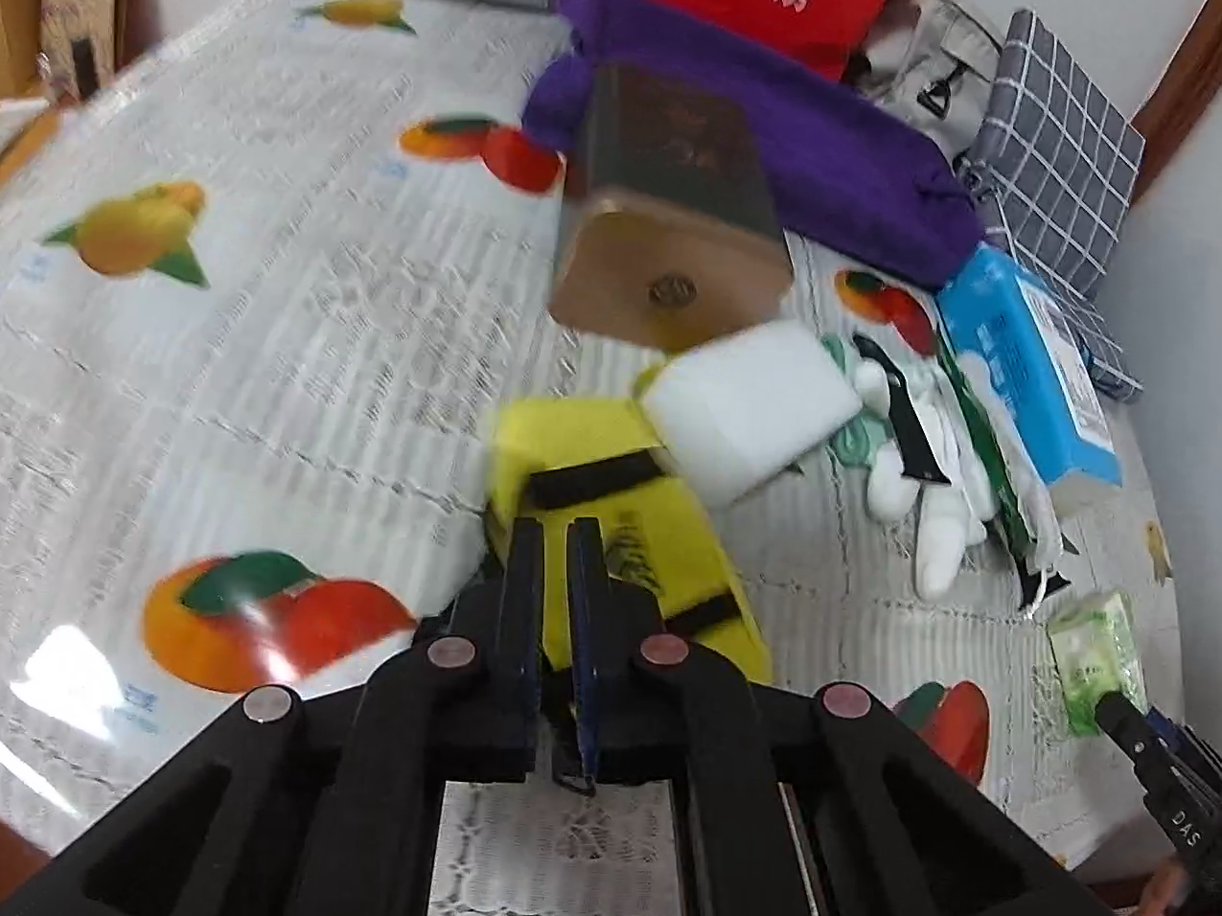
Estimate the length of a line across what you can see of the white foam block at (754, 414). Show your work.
Physical size ≈ 5.0 cm
Edge pixels: (706, 344), (788, 463)
Size in pixels = √((788 - 706)² + (463 - 344)²) = 145 px
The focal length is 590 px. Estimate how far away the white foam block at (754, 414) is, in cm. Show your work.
Depth = focal length · physical size / size in pixels = 590 · 5.0 / 145 = 20.3 cm
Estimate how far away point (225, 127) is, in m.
0.244
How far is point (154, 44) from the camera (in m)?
0.541
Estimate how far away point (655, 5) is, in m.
0.390
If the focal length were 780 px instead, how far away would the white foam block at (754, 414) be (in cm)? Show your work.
Depth = focal length · physical size / size in pixels = 780 · 5.0 / 145 = 26.9 cm
